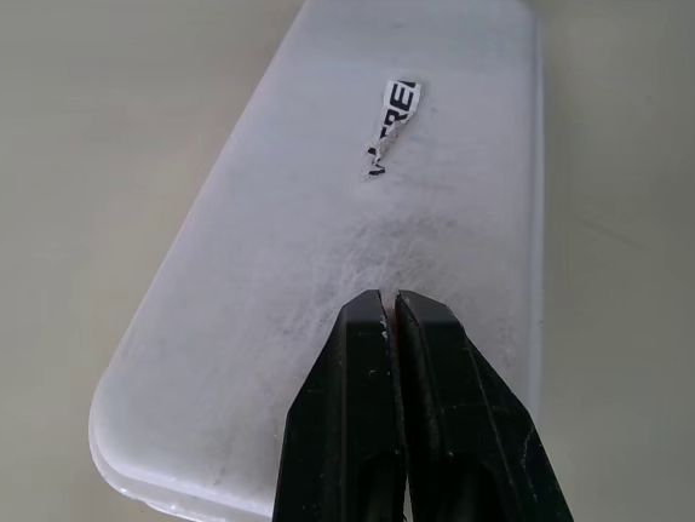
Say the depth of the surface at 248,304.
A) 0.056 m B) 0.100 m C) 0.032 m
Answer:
B) 0.100 m
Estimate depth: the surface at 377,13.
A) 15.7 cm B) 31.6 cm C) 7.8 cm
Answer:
A) 15.7 cm
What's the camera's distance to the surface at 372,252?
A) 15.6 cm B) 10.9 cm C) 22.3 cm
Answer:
B) 10.9 cm
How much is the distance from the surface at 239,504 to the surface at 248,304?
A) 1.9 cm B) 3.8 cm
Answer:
B) 3.8 cm
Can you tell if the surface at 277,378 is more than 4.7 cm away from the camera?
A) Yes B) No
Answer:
A) Yes
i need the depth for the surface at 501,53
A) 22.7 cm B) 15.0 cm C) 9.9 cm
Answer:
B) 15.0 cm
